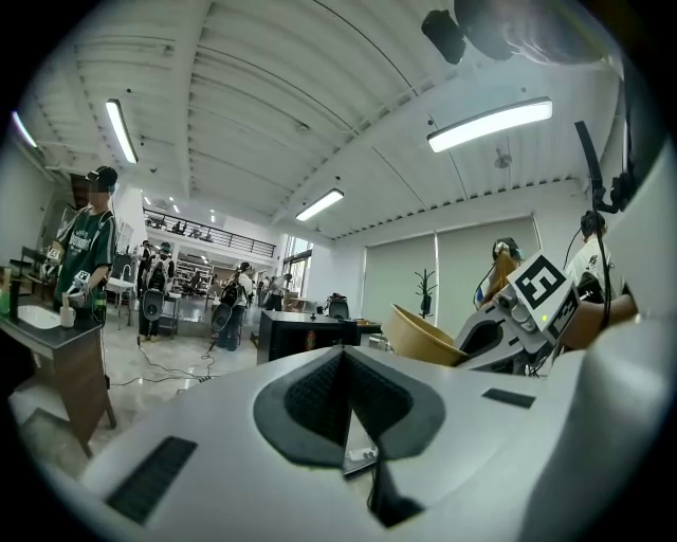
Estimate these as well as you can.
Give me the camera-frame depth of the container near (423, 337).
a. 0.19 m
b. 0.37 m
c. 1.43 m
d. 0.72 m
a
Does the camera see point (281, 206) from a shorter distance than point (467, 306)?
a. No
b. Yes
a
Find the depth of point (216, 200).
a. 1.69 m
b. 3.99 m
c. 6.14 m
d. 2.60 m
d
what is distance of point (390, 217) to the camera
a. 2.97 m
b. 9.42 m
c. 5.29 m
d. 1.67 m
a
